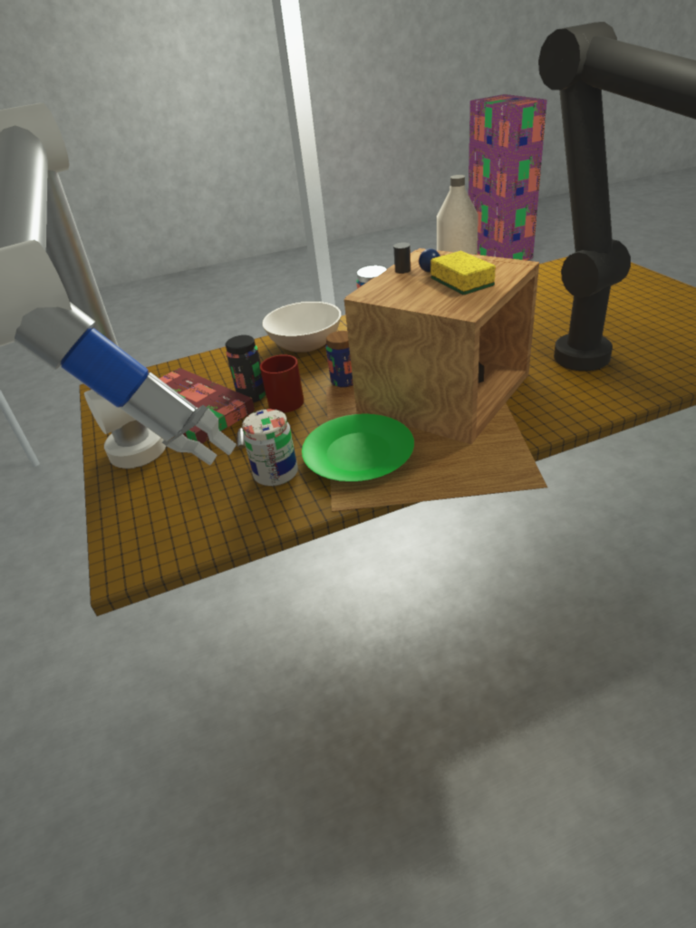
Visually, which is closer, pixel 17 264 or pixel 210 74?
pixel 17 264

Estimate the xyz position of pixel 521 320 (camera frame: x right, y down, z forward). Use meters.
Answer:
(0.322, -0.267, 1.101)

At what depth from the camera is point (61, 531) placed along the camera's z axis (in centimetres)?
198.5

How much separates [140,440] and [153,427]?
0.490 meters

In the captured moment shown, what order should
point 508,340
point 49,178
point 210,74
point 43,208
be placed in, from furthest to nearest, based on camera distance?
point 210,74 → point 508,340 → point 49,178 → point 43,208

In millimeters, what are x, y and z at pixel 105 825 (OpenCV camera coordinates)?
(-505, 752, 1235)

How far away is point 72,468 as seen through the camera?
226.5 centimetres

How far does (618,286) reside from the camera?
145.9 cm

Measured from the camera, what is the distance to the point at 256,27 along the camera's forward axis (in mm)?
3320

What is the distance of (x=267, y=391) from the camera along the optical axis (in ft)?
3.762

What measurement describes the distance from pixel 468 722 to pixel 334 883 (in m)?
0.420

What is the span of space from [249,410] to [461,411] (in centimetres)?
42.4

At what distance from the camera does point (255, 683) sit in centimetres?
145.9

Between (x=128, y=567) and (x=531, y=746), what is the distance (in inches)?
36.91

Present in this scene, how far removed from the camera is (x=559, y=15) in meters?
3.744

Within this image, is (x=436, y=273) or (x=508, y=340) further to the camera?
(x=508, y=340)

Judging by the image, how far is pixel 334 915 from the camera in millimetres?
1071
